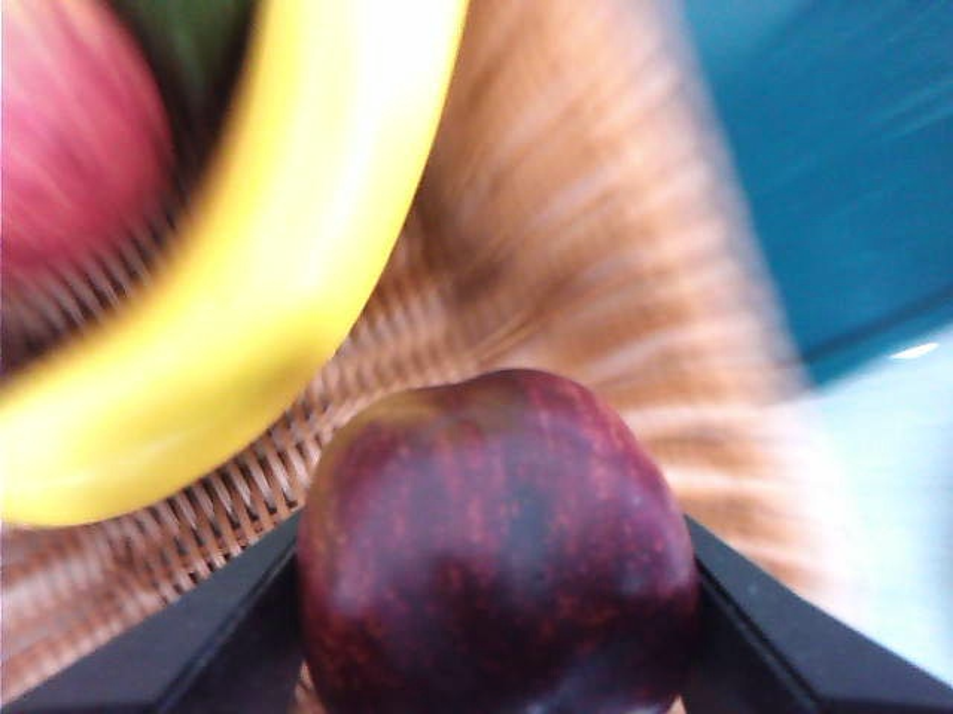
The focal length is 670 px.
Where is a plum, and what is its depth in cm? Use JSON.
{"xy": [501, 551], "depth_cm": 8.3}
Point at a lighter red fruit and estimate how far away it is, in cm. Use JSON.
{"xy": [66, 142], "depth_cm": 13.8}
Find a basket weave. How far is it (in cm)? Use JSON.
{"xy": [596, 267], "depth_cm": 17.4}
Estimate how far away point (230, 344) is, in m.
0.15
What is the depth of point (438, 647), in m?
0.08
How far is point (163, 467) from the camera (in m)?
0.16
